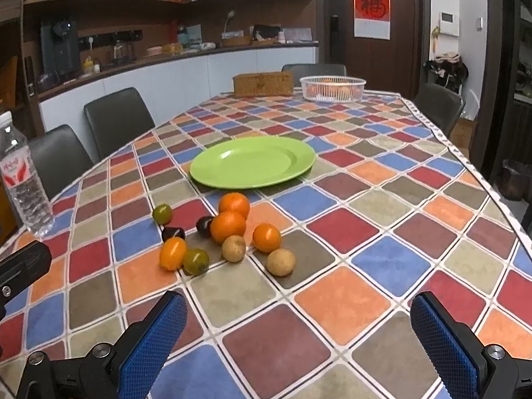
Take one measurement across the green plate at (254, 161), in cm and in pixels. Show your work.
Real size ≈ 21.8 cm
Edges: (189, 168), (315, 156)
Apparent size = √((315 − 189)² + (168 − 156)²) = 127 px
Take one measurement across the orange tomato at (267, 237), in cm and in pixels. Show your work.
Real size ≈ 3.1 cm
Edges: (252, 237), (281, 237)
Apparent size = 281 − 252 = 29 px
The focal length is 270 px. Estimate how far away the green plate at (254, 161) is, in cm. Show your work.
Distance from the camera = focal length × real size ÷ apparent size = 270 × 21.8 ÷ 127 = 46.3 cm
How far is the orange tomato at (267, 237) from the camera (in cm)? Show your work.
Distance from the camera = focal length × real size ÷ apparent size = 270 × 3.1 ÷ 29 = 28.9 cm
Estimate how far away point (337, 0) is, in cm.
189.8
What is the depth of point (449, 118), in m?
0.656
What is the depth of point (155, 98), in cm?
137.1
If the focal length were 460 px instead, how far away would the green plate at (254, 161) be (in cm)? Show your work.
Distance from the camera = focal length × real size ÷ apparent size = 460 × 21.8 ÷ 127 = 79.0 cm
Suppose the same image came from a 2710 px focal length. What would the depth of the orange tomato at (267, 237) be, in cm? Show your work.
Distance from the camera = focal length × real size ÷ apparent size = 2710 × 3.1 ÷ 29 = 289.7 cm
